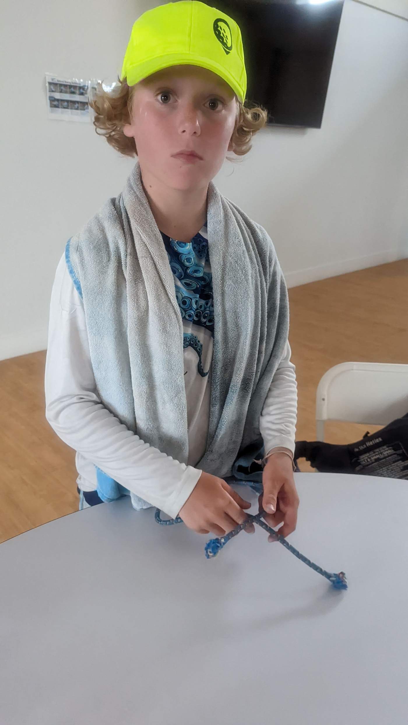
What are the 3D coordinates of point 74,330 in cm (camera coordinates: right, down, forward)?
(-18, -4, 72)

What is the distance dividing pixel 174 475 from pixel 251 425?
26cm

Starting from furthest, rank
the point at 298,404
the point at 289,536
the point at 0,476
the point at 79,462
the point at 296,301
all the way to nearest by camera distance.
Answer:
1. the point at 296,301
2. the point at 298,404
3. the point at 0,476
4. the point at 79,462
5. the point at 289,536

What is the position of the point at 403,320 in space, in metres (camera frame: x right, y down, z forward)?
(1.30, -0.28, 3.46)

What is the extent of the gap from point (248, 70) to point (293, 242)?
4.38ft

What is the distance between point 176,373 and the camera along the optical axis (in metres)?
0.73

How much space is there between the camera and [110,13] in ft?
7.97

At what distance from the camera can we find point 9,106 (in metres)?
2.23

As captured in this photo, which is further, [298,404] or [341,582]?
[298,404]

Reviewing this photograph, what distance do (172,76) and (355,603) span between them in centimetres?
67

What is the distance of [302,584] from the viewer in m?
0.61

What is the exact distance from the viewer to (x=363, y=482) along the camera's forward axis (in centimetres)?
79

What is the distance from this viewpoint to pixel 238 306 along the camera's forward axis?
82cm

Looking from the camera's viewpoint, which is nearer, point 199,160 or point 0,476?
point 199,160

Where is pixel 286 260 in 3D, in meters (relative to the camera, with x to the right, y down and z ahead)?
(0.62, -0.77, 4.00)

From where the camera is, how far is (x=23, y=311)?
8.52 feet

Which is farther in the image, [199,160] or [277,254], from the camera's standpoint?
[277,254]

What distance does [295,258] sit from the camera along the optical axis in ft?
13.4

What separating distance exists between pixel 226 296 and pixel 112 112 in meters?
0.33

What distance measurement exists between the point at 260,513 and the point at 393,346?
254 cm

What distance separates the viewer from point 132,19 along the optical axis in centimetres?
252

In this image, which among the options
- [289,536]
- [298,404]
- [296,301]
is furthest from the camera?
[296,301]

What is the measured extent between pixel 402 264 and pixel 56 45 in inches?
147
